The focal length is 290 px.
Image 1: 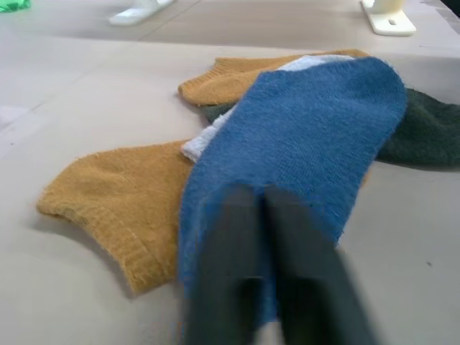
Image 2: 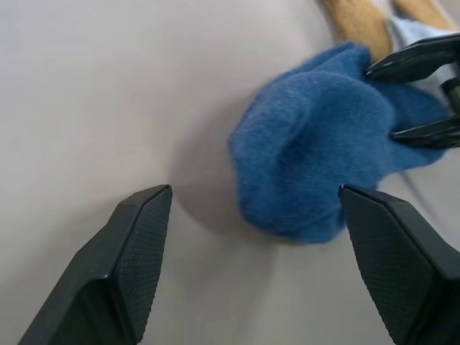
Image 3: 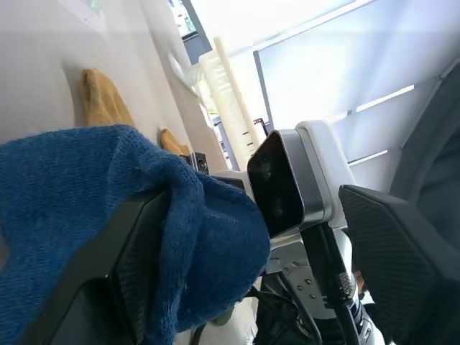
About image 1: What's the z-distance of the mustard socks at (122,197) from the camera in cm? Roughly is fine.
14
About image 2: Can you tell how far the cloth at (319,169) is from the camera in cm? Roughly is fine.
12
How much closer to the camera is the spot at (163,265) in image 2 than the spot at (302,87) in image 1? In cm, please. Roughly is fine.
7
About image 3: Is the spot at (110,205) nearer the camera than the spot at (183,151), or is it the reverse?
spot at (110,205)
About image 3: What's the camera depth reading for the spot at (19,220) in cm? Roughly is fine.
10
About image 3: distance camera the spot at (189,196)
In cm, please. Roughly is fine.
9
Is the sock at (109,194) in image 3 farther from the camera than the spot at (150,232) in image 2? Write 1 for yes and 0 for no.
1
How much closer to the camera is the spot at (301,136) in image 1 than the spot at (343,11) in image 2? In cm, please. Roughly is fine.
8
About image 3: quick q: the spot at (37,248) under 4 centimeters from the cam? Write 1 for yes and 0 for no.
0
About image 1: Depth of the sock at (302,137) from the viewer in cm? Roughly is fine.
14
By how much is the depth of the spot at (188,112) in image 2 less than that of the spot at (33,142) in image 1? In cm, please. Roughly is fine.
7
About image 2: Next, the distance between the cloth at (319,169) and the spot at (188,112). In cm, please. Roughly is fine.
6
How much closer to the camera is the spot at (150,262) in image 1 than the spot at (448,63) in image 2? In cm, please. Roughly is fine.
7
